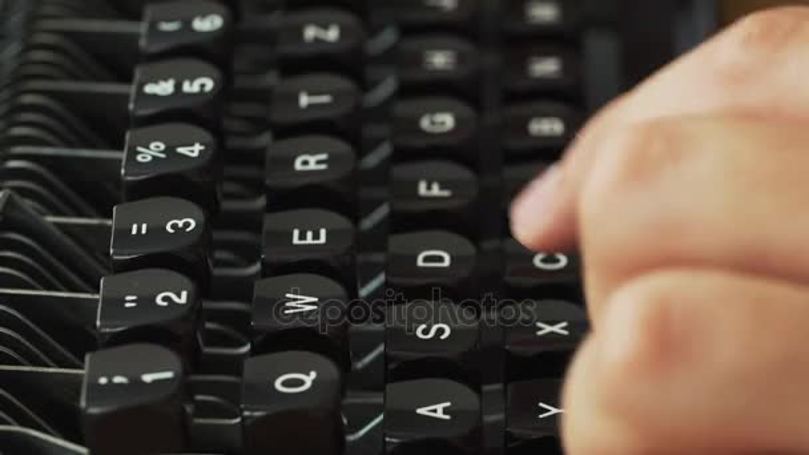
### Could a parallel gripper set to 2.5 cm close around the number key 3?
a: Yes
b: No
a

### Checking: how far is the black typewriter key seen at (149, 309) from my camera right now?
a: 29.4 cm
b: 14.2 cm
a

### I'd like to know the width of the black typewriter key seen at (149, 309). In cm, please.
1.4 cm

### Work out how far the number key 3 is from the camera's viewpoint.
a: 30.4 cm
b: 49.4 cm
a

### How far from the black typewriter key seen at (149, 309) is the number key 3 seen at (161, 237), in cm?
1.4 cm

